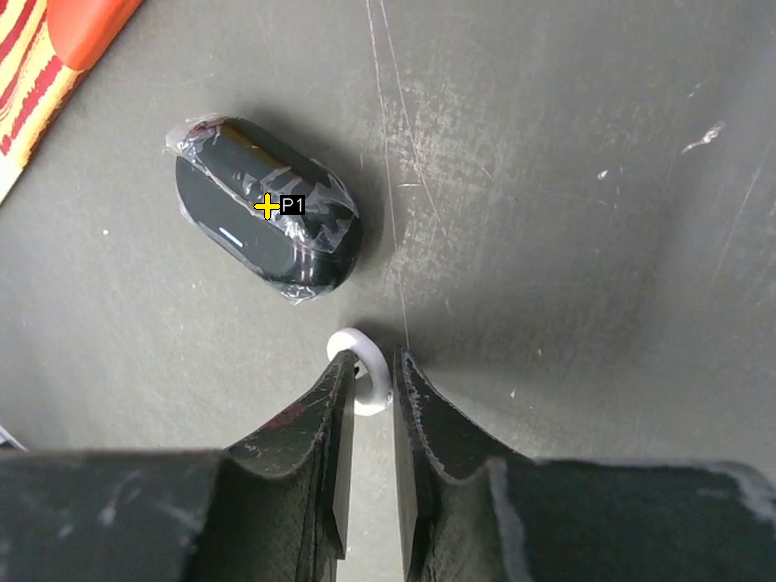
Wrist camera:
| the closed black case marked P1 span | 6.6 cm |
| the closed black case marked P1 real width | 3.7 cm |
